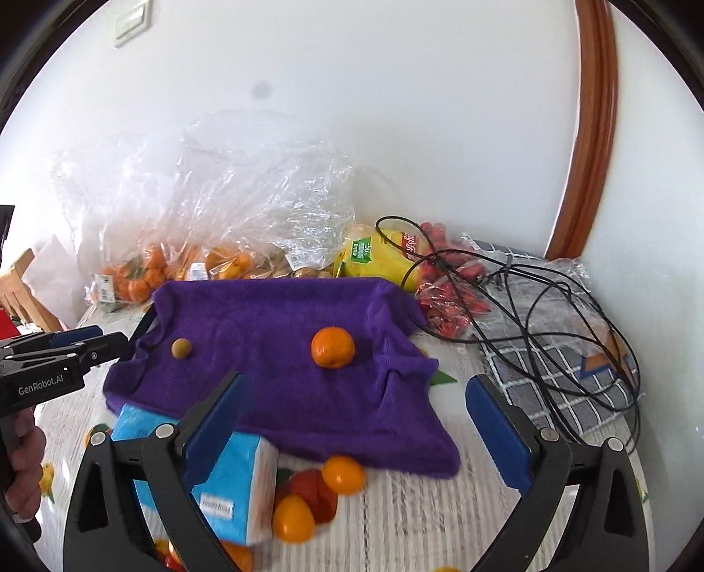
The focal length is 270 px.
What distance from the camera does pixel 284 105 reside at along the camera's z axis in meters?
0.305

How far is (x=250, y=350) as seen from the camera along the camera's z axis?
29.6 cm

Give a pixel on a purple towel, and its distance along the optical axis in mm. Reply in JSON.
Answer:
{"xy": [281, 352], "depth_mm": 295}

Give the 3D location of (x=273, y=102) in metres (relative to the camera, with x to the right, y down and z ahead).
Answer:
(-0.120, -0.282, 0.300)

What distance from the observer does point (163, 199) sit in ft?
1.159

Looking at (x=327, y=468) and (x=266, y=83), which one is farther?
(x=266, y=83)

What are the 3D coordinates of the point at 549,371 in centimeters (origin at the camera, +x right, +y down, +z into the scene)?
(21.9, 8.2, 24.4)

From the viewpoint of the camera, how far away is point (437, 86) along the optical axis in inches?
11.43

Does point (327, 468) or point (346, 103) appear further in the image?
point (346, 103)

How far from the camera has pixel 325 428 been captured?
0.744 feet

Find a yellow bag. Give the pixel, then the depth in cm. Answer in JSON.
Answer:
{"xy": [378, 260], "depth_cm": 36.0}

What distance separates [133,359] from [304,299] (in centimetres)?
24.8

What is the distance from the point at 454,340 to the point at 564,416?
0.153 meters

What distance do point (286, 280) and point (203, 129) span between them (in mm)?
222

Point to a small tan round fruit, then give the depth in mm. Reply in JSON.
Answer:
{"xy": [180, 348], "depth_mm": 270}

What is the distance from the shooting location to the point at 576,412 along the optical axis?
202 mm

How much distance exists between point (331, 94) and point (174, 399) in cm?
43.7

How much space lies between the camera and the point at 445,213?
0.425 m

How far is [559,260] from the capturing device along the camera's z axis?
37.5 cm

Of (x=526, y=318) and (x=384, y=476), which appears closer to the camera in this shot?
(x=384, y=476)

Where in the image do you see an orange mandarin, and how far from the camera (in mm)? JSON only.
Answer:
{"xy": [332, 347], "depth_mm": 260}
